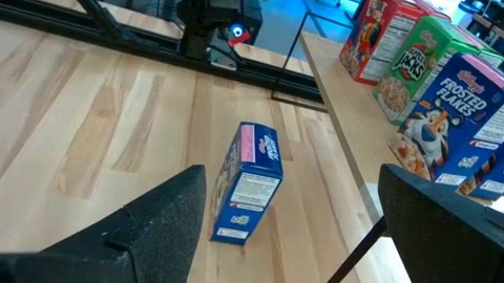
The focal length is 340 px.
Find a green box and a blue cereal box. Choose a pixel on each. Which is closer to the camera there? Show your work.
Green box: at (435, 41), depth ≈ 38.7 cm
Blue cereal box: at (248, 180), depth ≈ 32.2 cm
Comparison: 32.2 < 38.7
Closer to the camera: blue cereal box
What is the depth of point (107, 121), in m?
0.467
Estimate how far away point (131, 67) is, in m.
0.586
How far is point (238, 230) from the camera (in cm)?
36.8
